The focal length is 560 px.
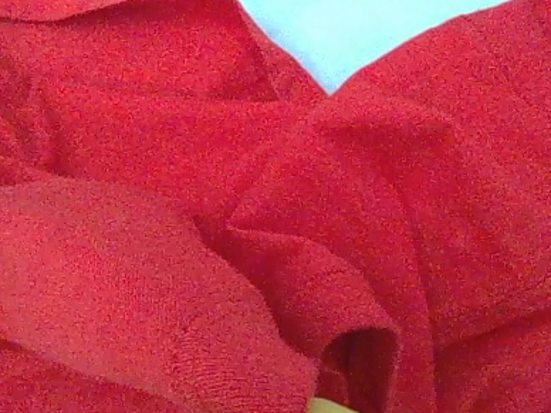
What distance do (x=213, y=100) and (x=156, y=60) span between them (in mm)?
36

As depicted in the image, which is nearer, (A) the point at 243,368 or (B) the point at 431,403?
(A) the point at 243,368

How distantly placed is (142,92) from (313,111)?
0.091m

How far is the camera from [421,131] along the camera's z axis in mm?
184

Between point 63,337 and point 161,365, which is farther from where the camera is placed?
point 63,337

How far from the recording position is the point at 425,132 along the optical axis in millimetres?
184

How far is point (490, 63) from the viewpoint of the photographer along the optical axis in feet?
0.656

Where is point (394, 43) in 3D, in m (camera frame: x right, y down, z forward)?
(0.050, -0.069, 0.235)

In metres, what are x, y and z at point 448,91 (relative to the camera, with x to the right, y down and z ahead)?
(0.061, -0.041, 0.198)

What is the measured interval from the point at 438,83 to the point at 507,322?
8.7cm

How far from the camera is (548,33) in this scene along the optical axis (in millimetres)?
205

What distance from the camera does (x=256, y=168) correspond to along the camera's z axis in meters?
0.219

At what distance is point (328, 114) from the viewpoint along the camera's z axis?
18.8 centimetres

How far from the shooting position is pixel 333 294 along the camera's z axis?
0.451 feet

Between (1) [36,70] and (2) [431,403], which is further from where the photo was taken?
(1) [36,70]

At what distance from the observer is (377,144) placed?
187mm

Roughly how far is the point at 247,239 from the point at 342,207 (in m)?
0.037
